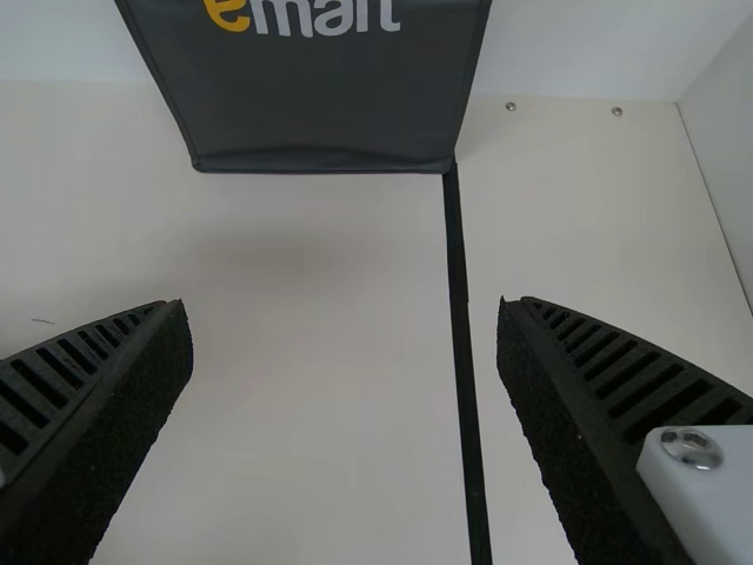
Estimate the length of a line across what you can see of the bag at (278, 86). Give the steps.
Real span ≈ 28.9 cm
Edges: (159, 86), (470, 86)
Span in the image = 470 - 159 = 311 px
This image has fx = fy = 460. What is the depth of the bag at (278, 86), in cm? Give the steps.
Depth = focal length * real span / span in the image = 460 * 28.9 / 311 = 42.7 cm
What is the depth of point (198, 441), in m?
0.402
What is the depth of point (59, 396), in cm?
7.8
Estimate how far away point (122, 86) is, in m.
0.579
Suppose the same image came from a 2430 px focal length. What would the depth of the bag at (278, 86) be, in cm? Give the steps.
Depth = focal length * real span / span in the image = 2430 * 28.9 / 311 = 225.8 cm
